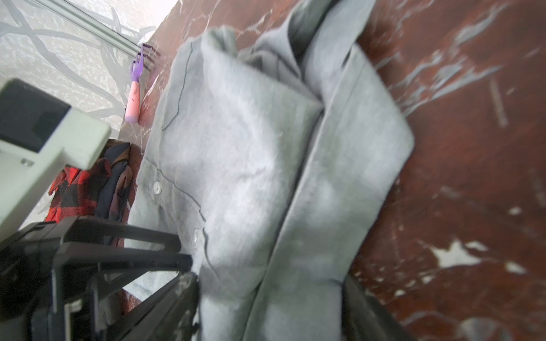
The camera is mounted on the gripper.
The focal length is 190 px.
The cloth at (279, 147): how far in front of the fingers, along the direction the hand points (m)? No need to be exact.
0.02
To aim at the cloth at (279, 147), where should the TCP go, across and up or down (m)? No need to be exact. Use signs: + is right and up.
0.01, 0.06
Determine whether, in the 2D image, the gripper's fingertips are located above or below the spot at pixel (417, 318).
above
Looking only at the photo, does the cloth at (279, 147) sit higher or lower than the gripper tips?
higher
